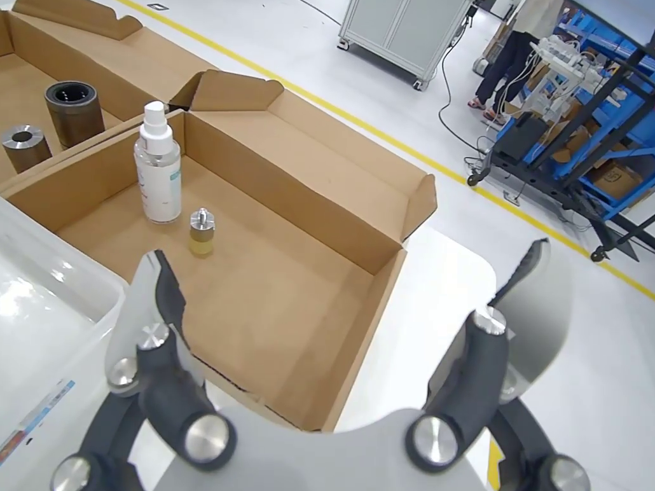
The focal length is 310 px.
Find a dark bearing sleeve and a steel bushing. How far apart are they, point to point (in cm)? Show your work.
Dark bearing sleeve: at (72, 114), depth ~ 32.4 cm
Steel bushing: at (26, 147), depth ~ 29.2 cm
Offset across the image ~ 5.1 cm
Depth offset = 32.4 - 29.2 = 3.2 cm
Straight-line distance = sqrt(offset across the image**2 + depth offset**2) = sqrt(5.1**2 + 3.2**2) = 6.0 cm
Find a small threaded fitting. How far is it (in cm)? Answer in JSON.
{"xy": [199, 235], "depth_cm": 31.7}
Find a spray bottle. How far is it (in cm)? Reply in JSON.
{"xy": [158, 175], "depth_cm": 29.5}
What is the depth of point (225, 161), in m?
0.402
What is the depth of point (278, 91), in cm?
56.0
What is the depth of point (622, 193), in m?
2.139
